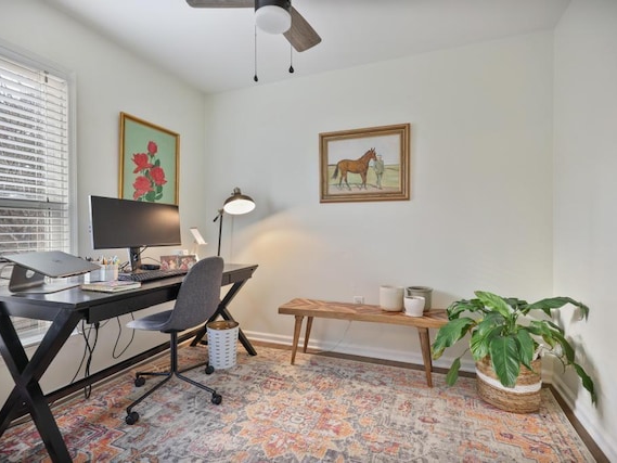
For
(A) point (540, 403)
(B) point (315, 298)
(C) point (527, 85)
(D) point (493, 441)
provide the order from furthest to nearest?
(B) point (315, 298) > (C) point (527, 85) > (A) point (540, 403) > (D) point (493, 441)

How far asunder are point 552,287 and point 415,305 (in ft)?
3.23

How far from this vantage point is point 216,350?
2497 millimetres

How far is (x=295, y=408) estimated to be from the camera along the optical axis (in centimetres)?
198

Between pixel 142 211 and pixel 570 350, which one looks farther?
pixel 142 211

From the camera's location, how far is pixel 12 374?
5.03 feet

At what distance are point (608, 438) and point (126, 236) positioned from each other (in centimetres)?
288

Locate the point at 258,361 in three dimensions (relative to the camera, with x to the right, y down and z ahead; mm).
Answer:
(-412, 1075, 2680)

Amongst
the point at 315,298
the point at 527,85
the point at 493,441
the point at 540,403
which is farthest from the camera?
the point at 315,298

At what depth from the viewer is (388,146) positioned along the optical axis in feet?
9.00

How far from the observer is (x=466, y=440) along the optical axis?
1658 millimetres

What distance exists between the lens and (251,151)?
3.26 m

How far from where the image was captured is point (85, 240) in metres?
2.25

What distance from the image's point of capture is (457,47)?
8.38 ft

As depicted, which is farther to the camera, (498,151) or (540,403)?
(498,151)

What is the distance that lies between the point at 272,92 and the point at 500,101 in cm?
198

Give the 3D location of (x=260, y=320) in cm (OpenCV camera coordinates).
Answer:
(-47, 88, 323)

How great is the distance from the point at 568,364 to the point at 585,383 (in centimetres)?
19

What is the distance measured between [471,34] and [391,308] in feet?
6.93

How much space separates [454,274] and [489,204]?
600mm

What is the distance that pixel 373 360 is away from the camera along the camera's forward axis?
272cm

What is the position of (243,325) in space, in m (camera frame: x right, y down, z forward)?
(-0.66, 0.96, 3.30)
